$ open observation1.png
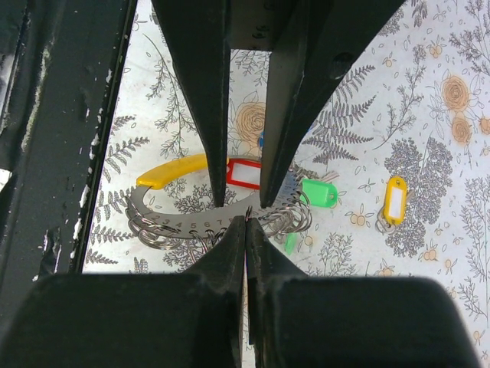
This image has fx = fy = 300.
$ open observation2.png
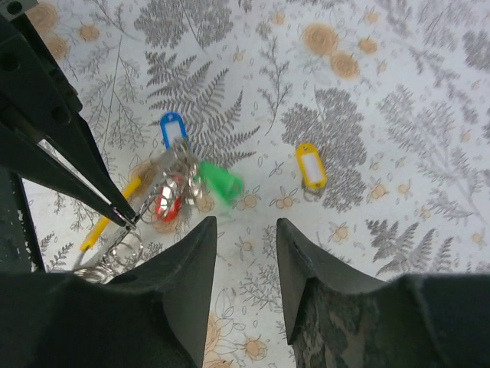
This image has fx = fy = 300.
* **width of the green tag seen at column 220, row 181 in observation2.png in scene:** 0.025m
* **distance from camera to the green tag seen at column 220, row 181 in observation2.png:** 0.282m
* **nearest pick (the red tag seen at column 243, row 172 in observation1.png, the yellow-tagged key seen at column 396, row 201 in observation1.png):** the red tag
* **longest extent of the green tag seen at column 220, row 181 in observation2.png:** 0.049m
